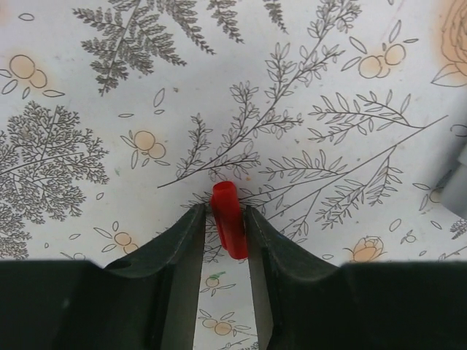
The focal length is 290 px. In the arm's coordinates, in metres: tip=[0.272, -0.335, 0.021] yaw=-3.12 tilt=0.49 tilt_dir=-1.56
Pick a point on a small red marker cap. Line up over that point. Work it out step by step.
Small red marker cap: at (228, 219)
Where the gripper would land: (225, 212)
Gap right in the image ≈ 0.002 m
Gap up in the image ≈ 0.000 m
Image right, in the arm's axes = (cos(yaw), sin(yaw)) = (cos(-3.12), sin(-3.12)) = (-1.000, -0.022)
Image up, in the arm's axes = (-sin(yaw), cos(yaw)) = (0.022, -1.000)
Move = gap right * image right + gap up * image up = 0.002 * (-1.000, -0.022) + 0.000 * (0.022, -1.000) = (-0.002, 0.000) m
Target = tip + move = (0.272, -0.335) + (-0.002, 0.000) = (0.270, -0.335) m
Length of the move = sqrt((-0.002)^2 + 0.000^2) = 0.002 m
Lined up before moving (within 0.02 m)? 0.002 < 0.02, so yes
